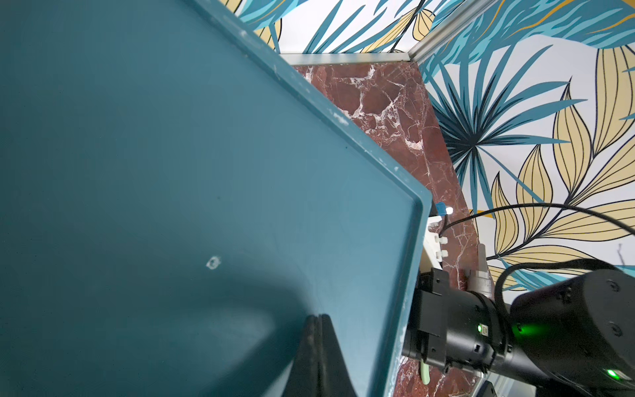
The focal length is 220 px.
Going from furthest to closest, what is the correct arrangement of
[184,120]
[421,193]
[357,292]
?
1. [421,193]
2. [357,292]
3. [184,120]

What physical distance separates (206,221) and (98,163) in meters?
0.038

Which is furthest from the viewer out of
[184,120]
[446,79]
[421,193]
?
[446,79]

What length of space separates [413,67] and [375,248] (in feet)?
1.996

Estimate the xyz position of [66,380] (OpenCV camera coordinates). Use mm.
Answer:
(-69, 47, 61)

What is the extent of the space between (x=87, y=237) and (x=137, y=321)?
2.9cm

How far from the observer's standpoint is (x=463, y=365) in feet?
0.610

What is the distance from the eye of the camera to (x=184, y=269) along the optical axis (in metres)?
0.079

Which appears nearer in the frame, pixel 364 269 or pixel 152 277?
pixel 152 277

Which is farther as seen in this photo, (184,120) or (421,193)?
(421,193)

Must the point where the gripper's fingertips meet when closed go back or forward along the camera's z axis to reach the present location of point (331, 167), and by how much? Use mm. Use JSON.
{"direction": "forward", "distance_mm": 24}

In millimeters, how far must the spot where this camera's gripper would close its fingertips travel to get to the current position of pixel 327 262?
25

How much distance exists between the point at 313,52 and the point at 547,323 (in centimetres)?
48.6

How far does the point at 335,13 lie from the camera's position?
372 millimetres

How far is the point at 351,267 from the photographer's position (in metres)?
0.113

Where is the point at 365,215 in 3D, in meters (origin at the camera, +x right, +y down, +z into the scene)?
(0.027, 0.009, 0.124)

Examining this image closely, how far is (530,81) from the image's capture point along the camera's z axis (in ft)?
1.525

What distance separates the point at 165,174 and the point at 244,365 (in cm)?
7.2

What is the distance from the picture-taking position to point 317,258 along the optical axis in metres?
0.105

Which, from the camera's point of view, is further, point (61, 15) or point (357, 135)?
point (357, 135)

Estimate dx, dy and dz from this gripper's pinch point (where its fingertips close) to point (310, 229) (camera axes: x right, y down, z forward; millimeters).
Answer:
(-3, -36, 12)

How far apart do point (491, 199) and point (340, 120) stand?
649 millimetres

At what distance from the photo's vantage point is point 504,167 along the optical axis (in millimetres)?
544

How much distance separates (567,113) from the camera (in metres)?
0.436

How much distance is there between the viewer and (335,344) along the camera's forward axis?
0.075 m

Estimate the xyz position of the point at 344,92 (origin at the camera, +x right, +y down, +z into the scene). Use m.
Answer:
(0.055, -0.196, 0.442)

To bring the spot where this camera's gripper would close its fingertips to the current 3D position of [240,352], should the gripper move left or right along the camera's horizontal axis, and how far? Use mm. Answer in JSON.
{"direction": "left", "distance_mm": 28}
